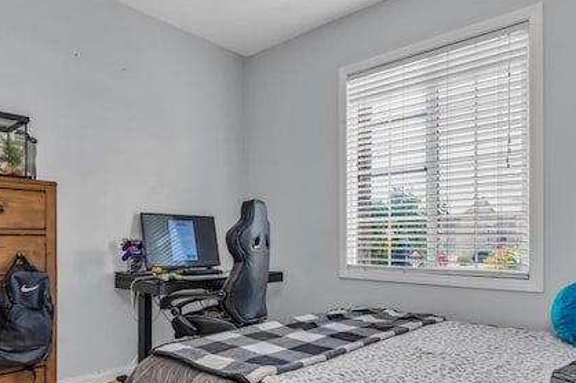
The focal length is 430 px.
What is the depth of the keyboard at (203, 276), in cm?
280.0
